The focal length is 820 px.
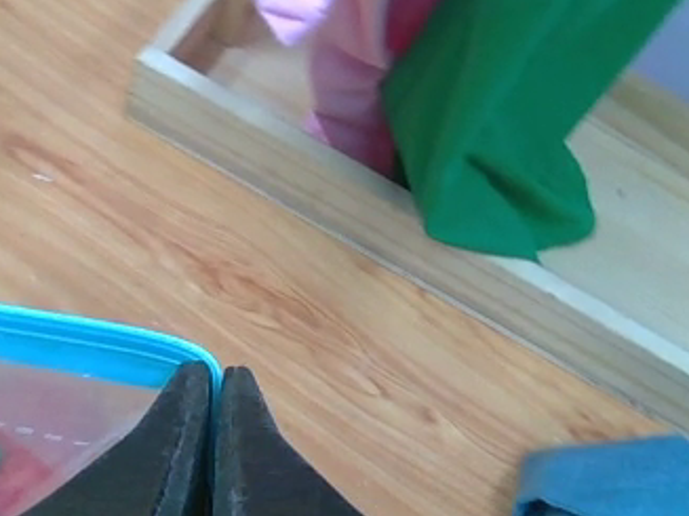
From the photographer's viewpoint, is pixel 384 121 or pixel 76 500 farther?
pixel 384 121

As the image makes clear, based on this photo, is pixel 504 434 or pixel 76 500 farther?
pixel 504 434

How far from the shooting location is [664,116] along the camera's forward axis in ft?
2.150

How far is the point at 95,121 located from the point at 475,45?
0.247m

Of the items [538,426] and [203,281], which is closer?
[203,281]

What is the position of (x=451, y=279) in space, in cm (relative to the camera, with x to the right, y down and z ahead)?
(6.3, 1.3, 50.2)

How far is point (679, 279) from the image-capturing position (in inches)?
23.81

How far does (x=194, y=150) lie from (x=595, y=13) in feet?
0.772

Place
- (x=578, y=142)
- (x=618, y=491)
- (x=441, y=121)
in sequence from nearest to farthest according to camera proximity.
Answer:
(x=441, y=121)
(x=618, y=491)
(x=578, y=142)

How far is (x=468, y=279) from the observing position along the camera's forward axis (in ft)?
1.634

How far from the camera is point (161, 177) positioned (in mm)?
485

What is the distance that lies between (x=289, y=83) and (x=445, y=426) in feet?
0.817

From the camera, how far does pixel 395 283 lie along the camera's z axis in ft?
1.677

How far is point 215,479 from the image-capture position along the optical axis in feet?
0.303

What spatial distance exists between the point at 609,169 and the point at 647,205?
3.8 centimetres

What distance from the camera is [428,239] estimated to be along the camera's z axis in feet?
1.591

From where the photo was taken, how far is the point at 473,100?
0.368 meters

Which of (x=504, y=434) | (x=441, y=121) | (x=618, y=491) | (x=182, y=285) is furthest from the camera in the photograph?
(x=504, y=434)

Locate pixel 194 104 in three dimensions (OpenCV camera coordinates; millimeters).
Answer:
(-86, -88, 468)

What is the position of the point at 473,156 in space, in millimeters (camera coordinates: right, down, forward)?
(77, -61, 512)

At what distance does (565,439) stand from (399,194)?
176 mm

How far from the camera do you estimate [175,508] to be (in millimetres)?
81

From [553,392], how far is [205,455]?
440 millimetres
